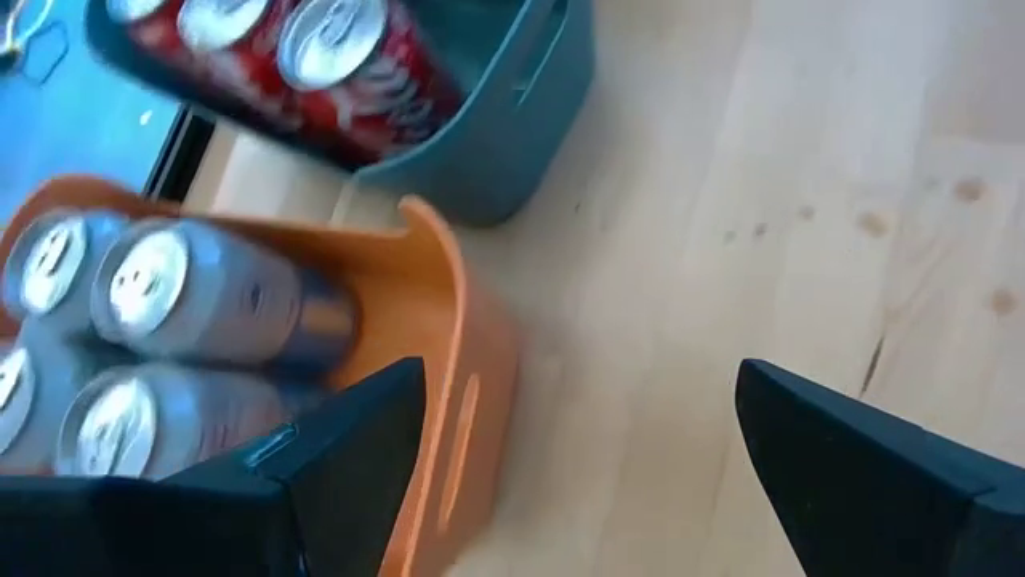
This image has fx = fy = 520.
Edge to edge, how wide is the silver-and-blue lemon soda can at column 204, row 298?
Best guess: 6.1 centimetres.

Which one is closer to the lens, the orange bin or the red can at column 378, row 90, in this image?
The red can is closer.

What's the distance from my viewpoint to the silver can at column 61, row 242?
25.2 centimetres from the camera.

